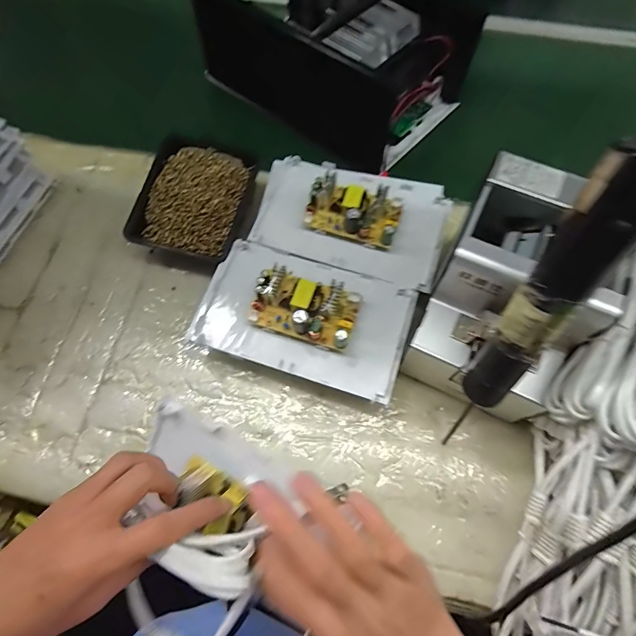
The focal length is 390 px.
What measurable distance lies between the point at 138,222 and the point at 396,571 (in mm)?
410

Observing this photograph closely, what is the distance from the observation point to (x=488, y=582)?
0.325 m

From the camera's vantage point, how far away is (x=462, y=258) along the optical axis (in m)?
0.302

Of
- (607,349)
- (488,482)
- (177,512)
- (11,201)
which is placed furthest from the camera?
(11,201)

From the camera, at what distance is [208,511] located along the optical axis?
26.6 centimetres

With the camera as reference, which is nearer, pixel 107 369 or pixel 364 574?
pixel 364 574

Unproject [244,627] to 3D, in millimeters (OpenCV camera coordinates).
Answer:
(-87, 364, 460)

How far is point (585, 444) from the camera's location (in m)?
0.285

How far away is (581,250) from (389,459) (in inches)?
9.75

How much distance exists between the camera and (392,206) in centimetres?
41.9

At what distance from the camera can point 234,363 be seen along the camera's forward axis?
1.281 ft

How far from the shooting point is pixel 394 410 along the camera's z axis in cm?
38.9

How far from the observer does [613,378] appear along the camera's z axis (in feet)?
0.900

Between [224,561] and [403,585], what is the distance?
0.341 feet

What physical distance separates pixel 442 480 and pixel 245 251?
0.978ft

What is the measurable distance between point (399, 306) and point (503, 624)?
0.278 metres

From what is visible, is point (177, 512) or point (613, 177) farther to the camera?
point (177, 512)

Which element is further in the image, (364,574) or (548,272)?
(548,272)

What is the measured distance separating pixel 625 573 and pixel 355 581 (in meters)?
0.230

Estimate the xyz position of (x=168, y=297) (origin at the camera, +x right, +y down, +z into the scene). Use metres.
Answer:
(-0.169, -0.023, 0.443)

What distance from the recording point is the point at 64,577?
0.223 metres

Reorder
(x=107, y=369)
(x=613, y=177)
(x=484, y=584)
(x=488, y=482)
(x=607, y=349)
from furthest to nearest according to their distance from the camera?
1. (x=107, y=369)
2. (x=488, y=482)
3. (x=484, y=584)
4. (x=607, y=349)
5. (x=613, y=177)

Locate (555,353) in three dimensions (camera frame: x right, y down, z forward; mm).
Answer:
(201, 30, 332)
